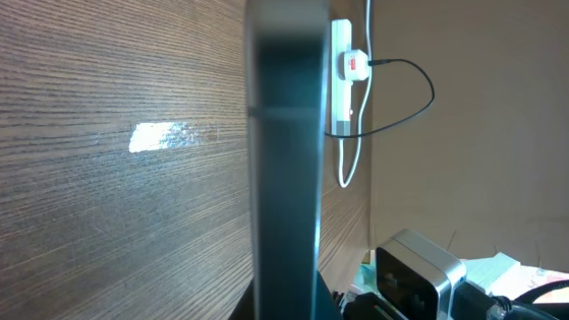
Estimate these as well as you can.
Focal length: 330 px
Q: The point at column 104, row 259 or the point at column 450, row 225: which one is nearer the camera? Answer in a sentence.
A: The point at column 104, row 259 is closest.
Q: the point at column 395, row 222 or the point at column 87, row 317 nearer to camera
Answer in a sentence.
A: The point at column 87, row 317 is nearer the lens.
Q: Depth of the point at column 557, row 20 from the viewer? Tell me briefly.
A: 29.1 inches, roughly.
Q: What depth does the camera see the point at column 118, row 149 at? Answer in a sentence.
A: That's 7.7 inches.
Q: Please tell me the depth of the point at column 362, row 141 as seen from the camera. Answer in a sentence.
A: I'd say 32.9 inches.
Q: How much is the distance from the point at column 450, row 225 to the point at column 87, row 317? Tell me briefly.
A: Best guess: 36.3 inches.
